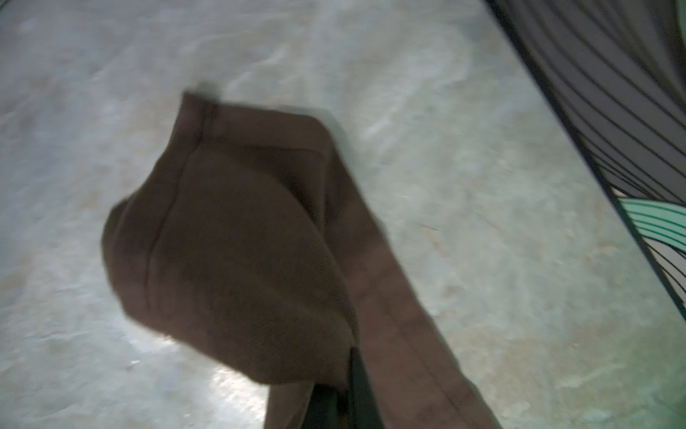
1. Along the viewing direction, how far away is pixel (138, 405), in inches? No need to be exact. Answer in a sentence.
In this image, the depth of pixel (138, 405) is roughly 7 in.
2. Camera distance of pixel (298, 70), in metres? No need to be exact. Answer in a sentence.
From where the picture was taken, pixel (298, 70) is about 0.17 m away.
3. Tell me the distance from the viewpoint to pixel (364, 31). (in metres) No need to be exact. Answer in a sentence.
Measured from the camera, pixel (364, 31) is 0.17 m away.
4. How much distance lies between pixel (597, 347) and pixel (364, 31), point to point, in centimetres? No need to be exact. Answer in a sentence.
The 3D distance between pixel (597, 347) and pixel (364, 31) comes to 33 cm.
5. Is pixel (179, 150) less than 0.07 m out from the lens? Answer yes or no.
No.
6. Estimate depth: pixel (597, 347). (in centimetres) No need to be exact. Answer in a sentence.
Relative to the camera, pixel (597, 347) sits at a depth of 23 cm.
